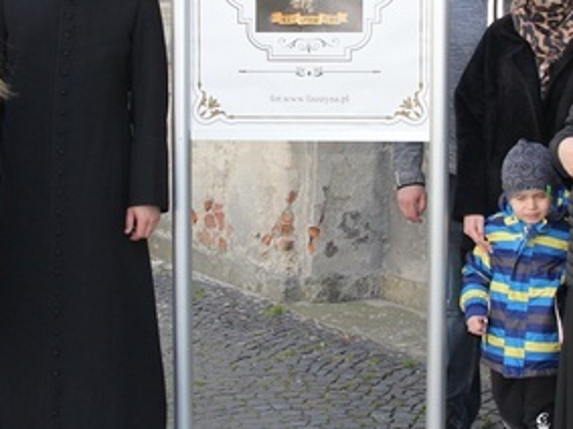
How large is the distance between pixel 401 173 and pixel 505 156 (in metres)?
0.68

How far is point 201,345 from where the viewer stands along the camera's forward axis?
573 cm

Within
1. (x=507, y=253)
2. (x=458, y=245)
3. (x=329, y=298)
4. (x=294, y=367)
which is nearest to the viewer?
(x=507, y=253)

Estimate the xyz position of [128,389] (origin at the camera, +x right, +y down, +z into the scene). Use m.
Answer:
(-0.46, 0.50, 3.65)

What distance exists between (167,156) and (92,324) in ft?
1.72

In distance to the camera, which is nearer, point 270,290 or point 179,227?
point 179,227

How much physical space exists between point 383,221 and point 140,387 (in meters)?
3.14

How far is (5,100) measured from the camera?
3523mm

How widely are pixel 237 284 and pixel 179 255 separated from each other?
3.14 m

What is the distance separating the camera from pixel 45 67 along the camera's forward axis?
351cm

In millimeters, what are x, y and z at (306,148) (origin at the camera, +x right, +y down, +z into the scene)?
(108, -348, 6443)

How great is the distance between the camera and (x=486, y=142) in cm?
371

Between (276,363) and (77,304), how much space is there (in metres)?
1.95

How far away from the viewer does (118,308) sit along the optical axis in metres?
3.61

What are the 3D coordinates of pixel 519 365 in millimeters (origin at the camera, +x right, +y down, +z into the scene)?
(659, 424, 3489)

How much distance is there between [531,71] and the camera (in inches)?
140

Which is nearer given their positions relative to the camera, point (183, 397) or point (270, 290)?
point (183, 397)

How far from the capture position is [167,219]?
7.71m

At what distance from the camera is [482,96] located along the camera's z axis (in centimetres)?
370

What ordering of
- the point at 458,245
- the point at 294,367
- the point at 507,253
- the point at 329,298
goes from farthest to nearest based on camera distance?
the point at 329,298, the point at 294,367, the point at 458,245, the point at 507,253

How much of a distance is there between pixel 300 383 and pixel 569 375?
202 centimetres

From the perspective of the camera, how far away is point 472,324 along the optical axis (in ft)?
11.8

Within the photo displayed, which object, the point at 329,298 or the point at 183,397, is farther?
the point at 329,298
